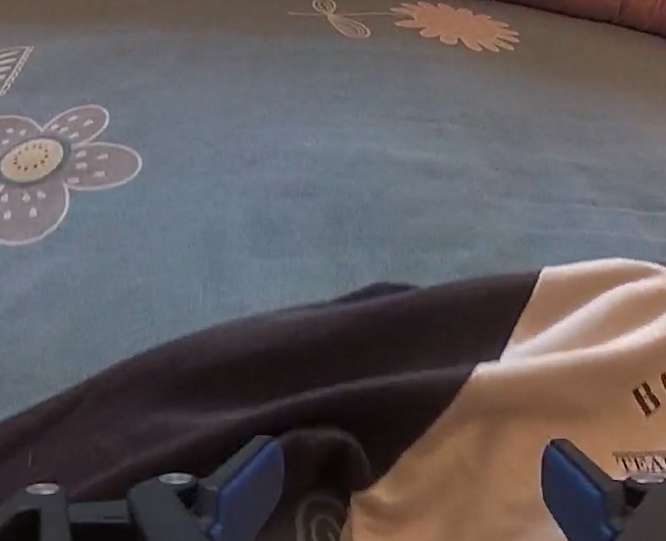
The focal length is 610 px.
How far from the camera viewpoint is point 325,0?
0.681 m

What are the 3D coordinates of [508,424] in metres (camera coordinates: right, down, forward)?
(0.078, 0.069, 0.259)

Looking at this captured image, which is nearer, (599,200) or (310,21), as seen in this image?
(599,200)

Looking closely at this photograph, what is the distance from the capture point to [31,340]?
0.299 metres

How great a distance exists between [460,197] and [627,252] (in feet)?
0.406

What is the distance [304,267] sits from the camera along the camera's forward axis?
35.1 centimetres

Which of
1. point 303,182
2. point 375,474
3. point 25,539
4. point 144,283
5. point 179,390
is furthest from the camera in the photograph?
point 303,182

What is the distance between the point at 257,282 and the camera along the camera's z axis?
1.114 feet

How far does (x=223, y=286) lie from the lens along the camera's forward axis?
33.7 centimetres

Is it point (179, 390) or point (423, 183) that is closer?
point (179, 390)

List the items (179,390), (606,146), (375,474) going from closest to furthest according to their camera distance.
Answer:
(375,474), (179,390), (606,146)

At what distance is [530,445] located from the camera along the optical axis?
0.855 ft

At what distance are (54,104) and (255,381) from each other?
0.346 m

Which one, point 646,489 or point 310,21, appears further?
point 310,21

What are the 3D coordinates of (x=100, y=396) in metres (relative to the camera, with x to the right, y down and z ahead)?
(-0.111, 0.058, 0.269)

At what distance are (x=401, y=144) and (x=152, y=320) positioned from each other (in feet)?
0.771

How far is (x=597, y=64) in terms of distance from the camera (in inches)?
24.85

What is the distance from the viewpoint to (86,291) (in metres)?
0.328

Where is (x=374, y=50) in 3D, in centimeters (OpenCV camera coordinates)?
(3.6, -21.8, 57.6)

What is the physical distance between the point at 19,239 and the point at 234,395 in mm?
195

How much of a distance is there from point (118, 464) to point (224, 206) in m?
0.191

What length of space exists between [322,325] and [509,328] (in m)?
0.097

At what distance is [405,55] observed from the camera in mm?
575
